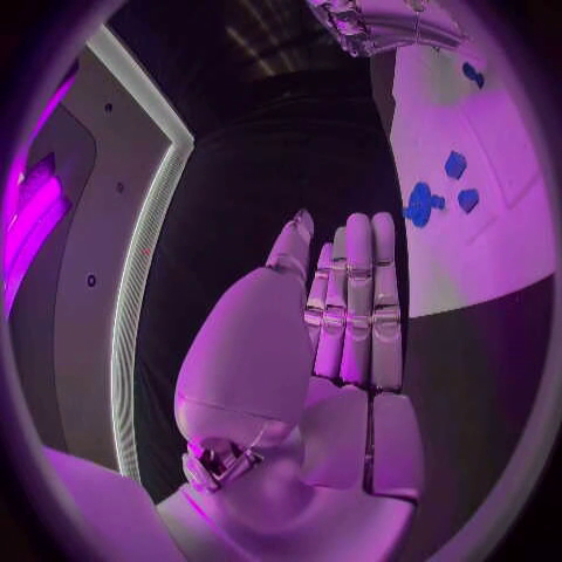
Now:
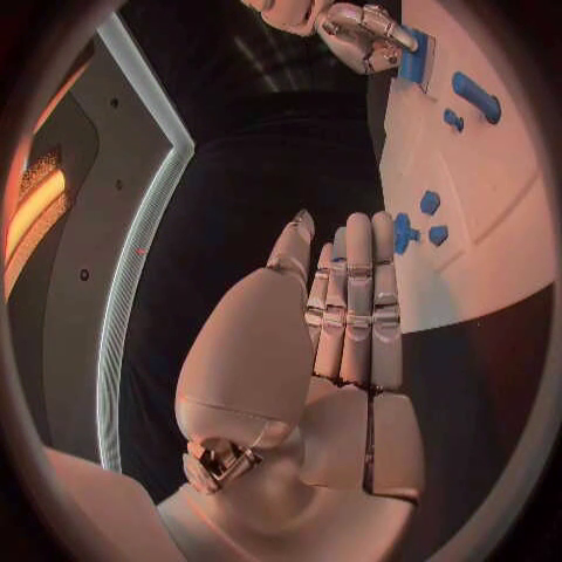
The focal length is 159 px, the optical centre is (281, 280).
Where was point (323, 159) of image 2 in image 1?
[327, 139]
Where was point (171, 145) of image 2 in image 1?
[170, 142]
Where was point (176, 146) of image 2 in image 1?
[175, 143]
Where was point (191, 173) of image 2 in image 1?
[192, 168]
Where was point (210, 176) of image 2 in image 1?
[211, 168]
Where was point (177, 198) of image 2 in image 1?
[179, 194]
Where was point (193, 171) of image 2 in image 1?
[194, 166]
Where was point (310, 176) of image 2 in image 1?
[315, 157]
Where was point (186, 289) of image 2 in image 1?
[194, 284]
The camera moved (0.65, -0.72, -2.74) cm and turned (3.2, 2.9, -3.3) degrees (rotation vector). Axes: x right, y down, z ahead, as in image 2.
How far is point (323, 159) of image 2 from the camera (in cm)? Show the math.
Match in image 1: (327, 139)
Lens distortion: too large to triangulate
Depth by eye ≈ 81.8 cm
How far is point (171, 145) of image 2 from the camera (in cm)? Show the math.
Match in image 1: (170, 142)
Lens distortion: too large to triangulate
Depth by eye ≈ 131.6 cm
